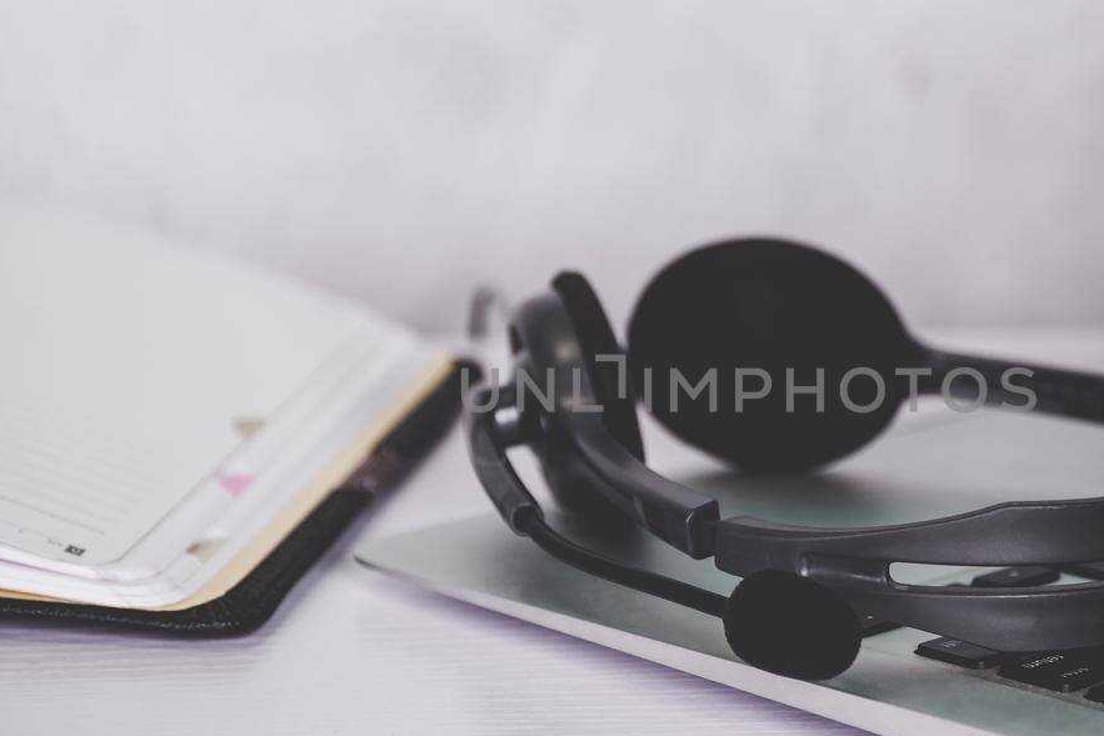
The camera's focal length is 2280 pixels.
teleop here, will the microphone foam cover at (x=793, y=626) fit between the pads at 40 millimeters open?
yes

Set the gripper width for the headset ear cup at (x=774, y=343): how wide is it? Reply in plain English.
Around 53 millimeters, I'd say.

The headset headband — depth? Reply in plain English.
Roughly 392 millimeters from the viewpoint.

